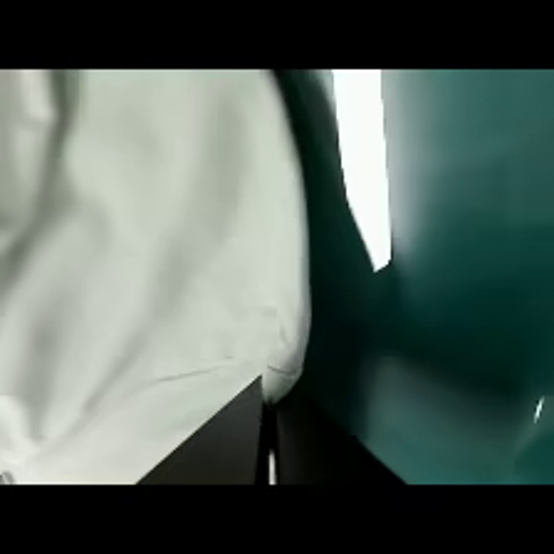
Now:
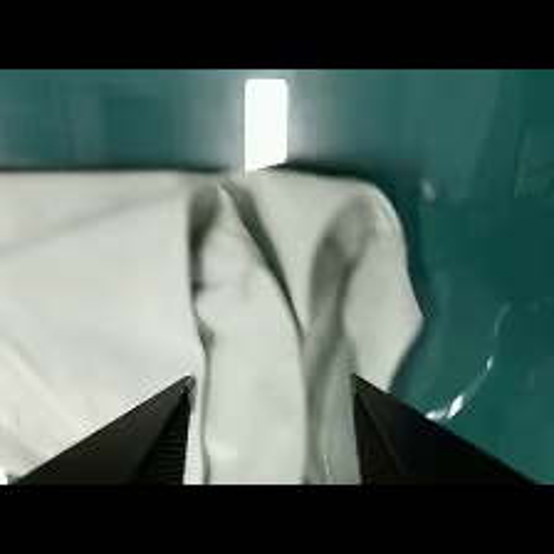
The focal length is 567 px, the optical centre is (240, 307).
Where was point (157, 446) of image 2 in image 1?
on the gripper
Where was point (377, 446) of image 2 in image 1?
on the gripper
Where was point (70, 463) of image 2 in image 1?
on the gripper
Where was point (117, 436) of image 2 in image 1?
on the gripper
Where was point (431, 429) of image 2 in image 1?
on the gripper
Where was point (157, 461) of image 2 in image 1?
on the gripper
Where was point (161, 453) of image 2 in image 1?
on the gripper
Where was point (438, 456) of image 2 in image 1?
on the gripper
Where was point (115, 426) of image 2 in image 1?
on the gripper
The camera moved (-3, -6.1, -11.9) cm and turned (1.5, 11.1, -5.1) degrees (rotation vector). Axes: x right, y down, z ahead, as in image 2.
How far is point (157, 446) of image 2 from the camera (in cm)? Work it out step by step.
Match in image 1: it moves with the camera, so can't triangulate
Depth by eye ≈ 12.7 cm
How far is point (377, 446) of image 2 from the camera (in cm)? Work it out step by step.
Match in image 1: it moves with the camera, so can't triangulate
Depth by eye ≈ 14.8 cm
